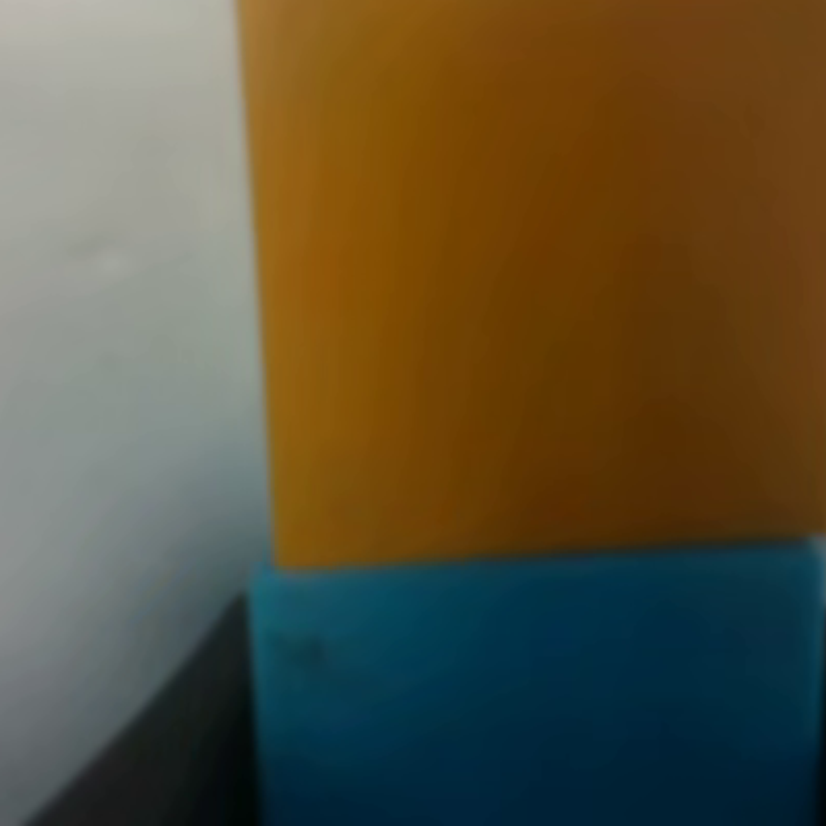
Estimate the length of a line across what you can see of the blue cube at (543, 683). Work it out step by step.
Physical size ≈ 4.2 cm
Edge pixels: (252, 683), (822, 683)
Apparent size = 822 − 252 = 570 px
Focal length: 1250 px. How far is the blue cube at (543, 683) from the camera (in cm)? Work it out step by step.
Distance = focal length × physical size ÷ apparent size = 1250 × 4.2 ÷ 570 = 9.2 cm
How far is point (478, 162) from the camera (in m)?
0.082
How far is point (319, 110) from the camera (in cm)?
8.0
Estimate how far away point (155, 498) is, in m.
0.123
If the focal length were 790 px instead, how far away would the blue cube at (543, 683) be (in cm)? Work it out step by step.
Distance = focal length × physical size ÷ apparent size = 790 × 4.2 ÷ 570 = 5.8 cm
